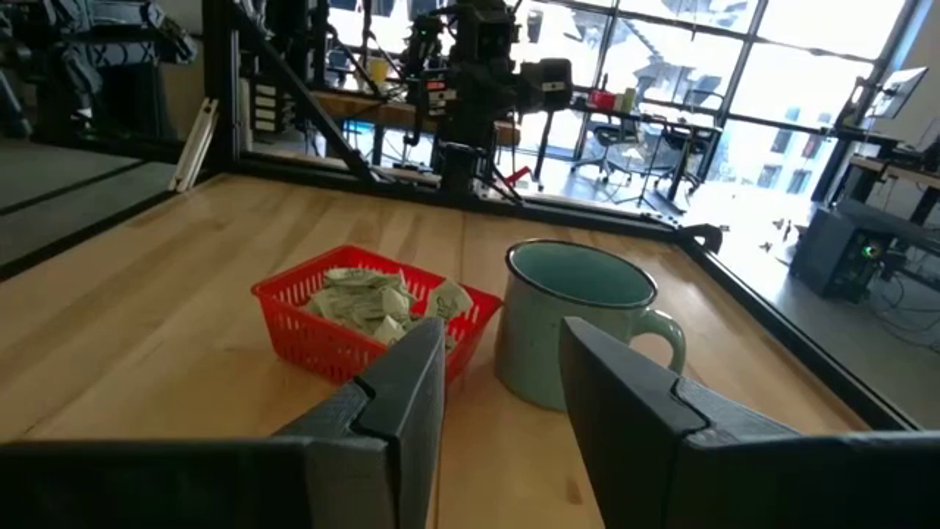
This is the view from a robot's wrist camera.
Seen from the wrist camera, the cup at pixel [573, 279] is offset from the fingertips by three inches right.
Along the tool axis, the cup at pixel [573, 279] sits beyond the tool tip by eleven inches.
